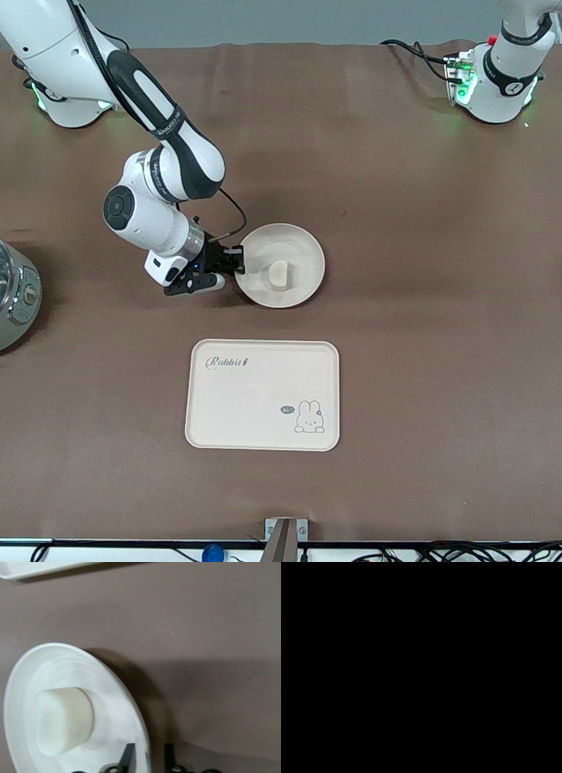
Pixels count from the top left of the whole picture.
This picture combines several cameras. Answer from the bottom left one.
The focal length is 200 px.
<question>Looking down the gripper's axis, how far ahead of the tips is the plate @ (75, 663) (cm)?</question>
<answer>Still 2.3 centimeters.</answer>
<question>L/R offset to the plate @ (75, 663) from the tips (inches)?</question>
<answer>Roughly 2.7 inches left for the plate @ (75, 663).</answer>
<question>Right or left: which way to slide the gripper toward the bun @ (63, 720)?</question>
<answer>Looks like left.</answer>
